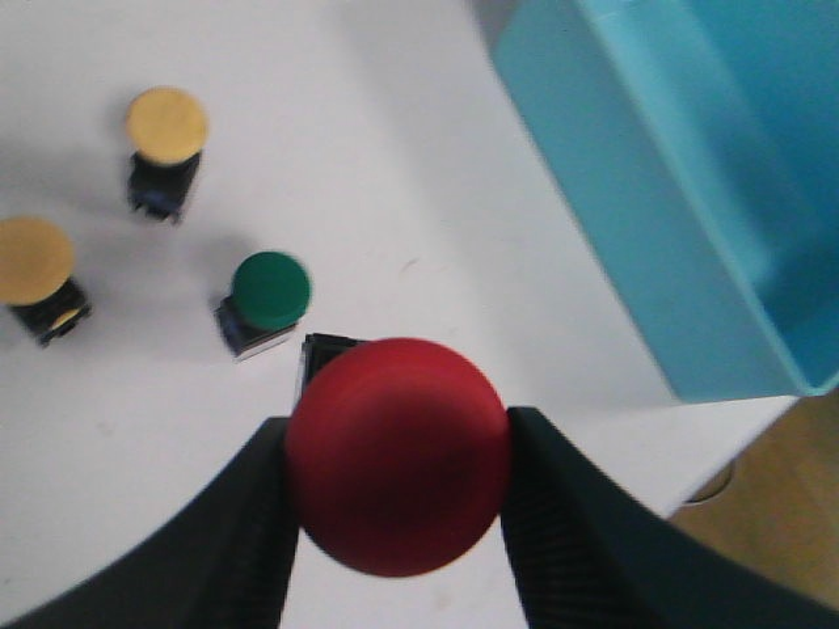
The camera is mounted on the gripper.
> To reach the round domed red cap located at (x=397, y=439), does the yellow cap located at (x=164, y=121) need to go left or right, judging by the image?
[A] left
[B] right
B
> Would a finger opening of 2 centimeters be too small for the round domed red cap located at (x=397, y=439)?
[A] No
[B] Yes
B
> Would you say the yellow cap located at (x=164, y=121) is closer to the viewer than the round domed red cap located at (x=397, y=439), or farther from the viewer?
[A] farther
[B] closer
A
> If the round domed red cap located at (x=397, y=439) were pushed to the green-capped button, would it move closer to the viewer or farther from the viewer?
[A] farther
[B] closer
A
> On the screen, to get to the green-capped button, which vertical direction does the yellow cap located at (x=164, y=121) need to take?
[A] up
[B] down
B
